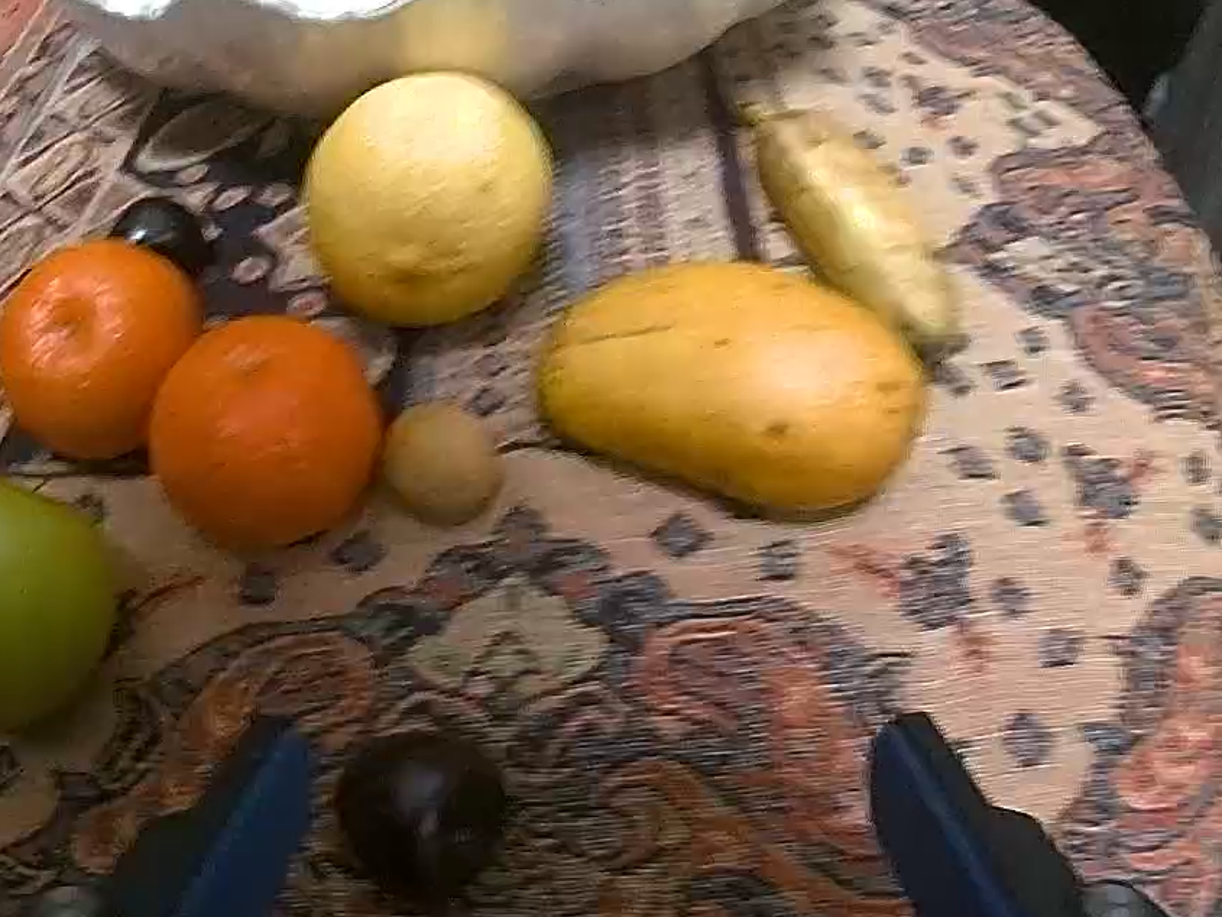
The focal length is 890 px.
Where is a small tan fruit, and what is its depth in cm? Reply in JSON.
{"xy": [443, 462], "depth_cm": 16.7}
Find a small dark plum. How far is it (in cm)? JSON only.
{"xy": [421, 813], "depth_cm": 12.6}
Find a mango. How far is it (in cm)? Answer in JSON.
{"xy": [729, 404], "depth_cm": 15.9}
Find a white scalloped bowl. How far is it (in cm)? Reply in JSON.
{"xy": [433, 25], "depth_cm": 17.9}
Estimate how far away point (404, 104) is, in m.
0.174
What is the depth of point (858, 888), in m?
0.139
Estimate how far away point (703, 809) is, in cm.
14.7
